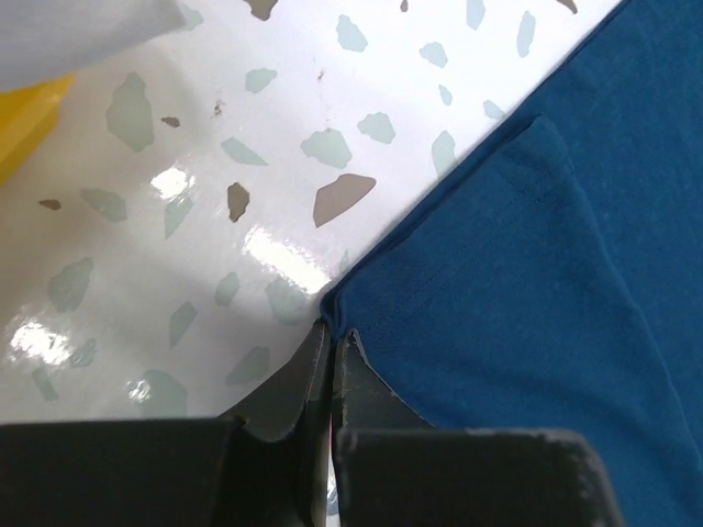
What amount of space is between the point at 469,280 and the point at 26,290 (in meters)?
0.15

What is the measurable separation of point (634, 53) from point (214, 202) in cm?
20.3

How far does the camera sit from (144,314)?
0.13m

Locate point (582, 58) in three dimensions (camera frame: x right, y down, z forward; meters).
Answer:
(0.100, -0.093, 0.189)

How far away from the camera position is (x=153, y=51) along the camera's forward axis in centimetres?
12.9

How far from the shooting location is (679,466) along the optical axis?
0.704 feet

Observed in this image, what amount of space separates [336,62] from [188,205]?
7.2cm

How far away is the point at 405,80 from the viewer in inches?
6.29

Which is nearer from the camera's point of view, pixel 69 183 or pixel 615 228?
pixel 69 183

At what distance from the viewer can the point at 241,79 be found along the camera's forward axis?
0.14 metres

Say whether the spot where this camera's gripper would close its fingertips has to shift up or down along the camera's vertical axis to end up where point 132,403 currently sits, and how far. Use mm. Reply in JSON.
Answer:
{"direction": "down", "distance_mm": 18}

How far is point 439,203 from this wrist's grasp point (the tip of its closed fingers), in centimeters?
6.6

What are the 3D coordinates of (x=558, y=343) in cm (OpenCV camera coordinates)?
(8.9, 3.4, 18.8)

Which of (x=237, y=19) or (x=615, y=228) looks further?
(x=615, y=228)

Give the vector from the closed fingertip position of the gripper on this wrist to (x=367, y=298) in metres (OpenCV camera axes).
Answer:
(0.011, -0.013, 0.010)

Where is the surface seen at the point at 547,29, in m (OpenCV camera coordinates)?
(0.081, -0.102, 0.182)

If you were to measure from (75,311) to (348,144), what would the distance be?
102 millimetres

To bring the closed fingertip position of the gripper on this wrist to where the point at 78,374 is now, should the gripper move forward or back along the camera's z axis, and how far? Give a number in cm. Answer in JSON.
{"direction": "back", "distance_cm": 2.2}

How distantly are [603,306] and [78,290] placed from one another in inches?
8.18

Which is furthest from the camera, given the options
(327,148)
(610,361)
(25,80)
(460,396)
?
(610,361)

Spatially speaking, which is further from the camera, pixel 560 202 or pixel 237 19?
pixel 560 202

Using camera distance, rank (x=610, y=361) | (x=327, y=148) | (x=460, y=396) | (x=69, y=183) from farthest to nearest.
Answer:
(x=610, y=361)
(x=460, y=396)
(x=327, y=148)
(x=69, y=183)

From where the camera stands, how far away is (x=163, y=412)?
0.14m

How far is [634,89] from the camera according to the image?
201 millimetres

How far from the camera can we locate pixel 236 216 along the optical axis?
0.14m

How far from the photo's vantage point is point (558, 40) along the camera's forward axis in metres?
0.18
